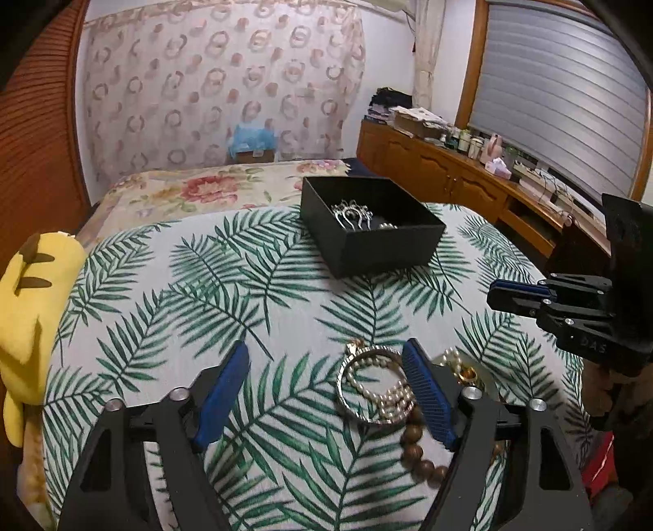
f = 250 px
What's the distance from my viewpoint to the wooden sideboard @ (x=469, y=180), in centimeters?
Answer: 122.2 cm.
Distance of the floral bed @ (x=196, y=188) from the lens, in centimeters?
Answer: 98.7 cm.
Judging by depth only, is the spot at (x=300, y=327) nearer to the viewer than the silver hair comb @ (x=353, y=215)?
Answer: Yes.
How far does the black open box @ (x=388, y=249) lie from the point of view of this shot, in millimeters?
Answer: 241 mm.
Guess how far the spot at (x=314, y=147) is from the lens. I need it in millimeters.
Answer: 1981 mm.
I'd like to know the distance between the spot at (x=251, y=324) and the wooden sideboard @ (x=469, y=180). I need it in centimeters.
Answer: 149.9 cm.
